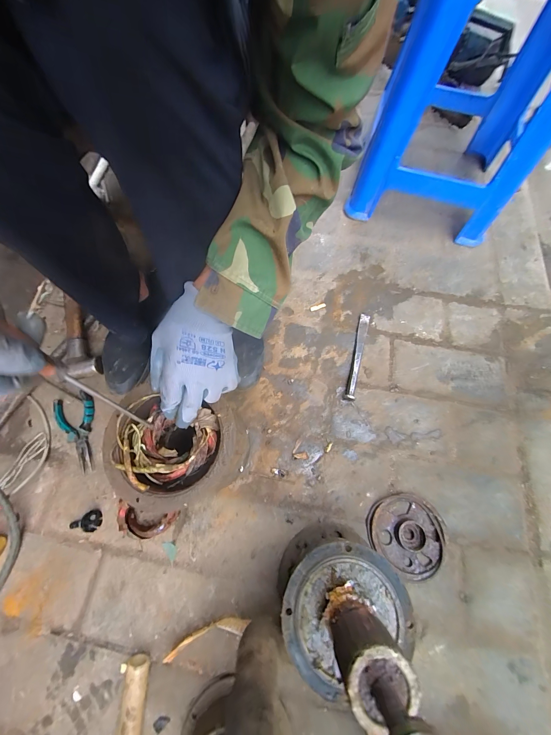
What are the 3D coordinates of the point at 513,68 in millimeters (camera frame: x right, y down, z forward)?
(602, -756, 707)

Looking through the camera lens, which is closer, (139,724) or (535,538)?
(139,724)

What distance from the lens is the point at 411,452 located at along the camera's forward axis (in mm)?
530

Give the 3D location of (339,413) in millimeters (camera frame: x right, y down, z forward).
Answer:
(128, 93, 562)

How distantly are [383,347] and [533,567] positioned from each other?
45.2cm

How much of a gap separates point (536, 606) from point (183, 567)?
1.902 ft

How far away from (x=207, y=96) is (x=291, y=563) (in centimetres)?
58.4

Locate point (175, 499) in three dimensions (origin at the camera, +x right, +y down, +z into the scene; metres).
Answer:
(-0.118, 0.155, 0.330)

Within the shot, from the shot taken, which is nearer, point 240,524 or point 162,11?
point 162,11

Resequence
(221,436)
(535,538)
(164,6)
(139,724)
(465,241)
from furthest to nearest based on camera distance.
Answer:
(465,241) > (535,538) > (139,724) > (221,436) > (164,6)

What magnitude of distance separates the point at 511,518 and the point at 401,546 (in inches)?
8.16

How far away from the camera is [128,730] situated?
0.392m

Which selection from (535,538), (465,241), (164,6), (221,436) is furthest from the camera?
(465,241)

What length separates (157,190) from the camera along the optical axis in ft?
0.762

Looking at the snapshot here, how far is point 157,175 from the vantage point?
22.3cm

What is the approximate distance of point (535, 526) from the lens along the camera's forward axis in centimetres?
49.2

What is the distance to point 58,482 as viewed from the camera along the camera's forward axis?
0.528 metres

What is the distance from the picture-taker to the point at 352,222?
0.741m

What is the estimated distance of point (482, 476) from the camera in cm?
50.7

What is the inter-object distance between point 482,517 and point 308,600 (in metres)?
0.350

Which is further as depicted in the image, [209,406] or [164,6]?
[209,406]

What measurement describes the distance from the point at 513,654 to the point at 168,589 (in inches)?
21.55

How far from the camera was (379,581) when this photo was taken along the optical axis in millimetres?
355
